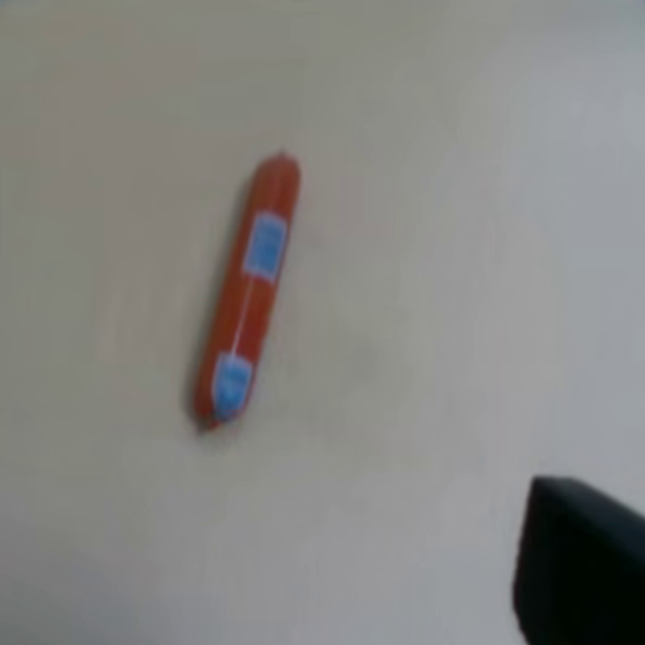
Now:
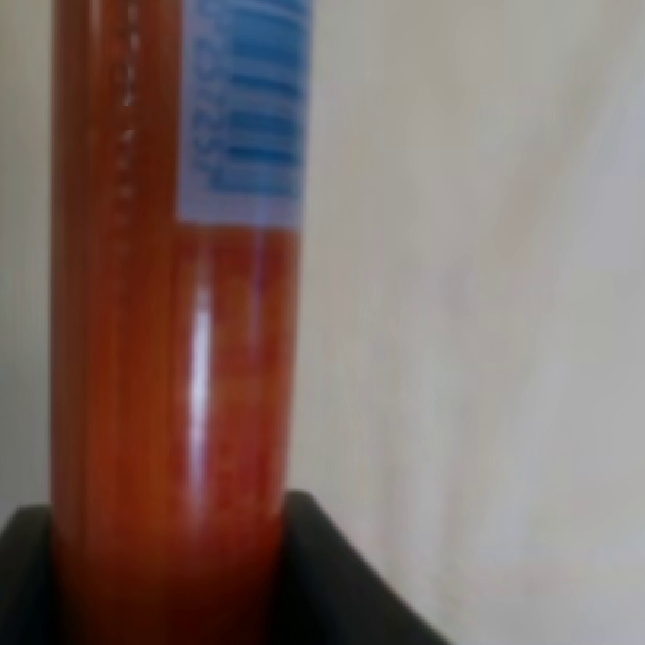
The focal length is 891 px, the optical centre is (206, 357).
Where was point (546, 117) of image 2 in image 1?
[361, 145]
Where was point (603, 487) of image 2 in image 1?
[393, 276]
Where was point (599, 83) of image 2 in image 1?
[384, 131]
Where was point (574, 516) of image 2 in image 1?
[380, 288]
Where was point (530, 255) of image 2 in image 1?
[356, 193]
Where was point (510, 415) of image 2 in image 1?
[349, 252]
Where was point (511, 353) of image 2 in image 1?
[349, 229]
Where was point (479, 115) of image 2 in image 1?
[331, 146]
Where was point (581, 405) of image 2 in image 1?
[381, 246]
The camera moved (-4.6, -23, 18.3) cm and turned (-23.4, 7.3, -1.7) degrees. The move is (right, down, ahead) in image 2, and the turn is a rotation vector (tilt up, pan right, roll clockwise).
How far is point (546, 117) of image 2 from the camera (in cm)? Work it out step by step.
In image 1: (361, 145)
Lens distortion: small
Corrected for the turn = (361, 145) rotated by (23.4, -7.3, 1.7) degrees = (278, -297)
Parallax in y = -297 - 117 = -414 px
Pixels from centre = -297 - 357 = -654 px
Depth = (focal length * move down - pixels from centre * move ahead) / parallax = (891 * (-23) - (-654) * 18.3) / (-414) = (-20493 - (-11968.2)) / (-414) = -8524.8 / (-414) = 20.6 cm
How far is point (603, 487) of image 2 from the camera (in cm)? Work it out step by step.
In image 1: (393, 276)
Lens distortion: small
Corrected for the turn = (393, 276) rotated by (23.4, -7.3, 1.7) degrees = (300, -118)
Parallax in y = -118 - 487 = -605 px
Pixels from centre = -118 - 357 = -475 px
Depth = (focal length * move down - pixels from centre * move ahead) / parallax = (891 * (-23) - (-475) * 18.3) / (-605) = (-20493 - (-8692.5)) / (-605) = -11800.5 / (-605) = 19.5 cm
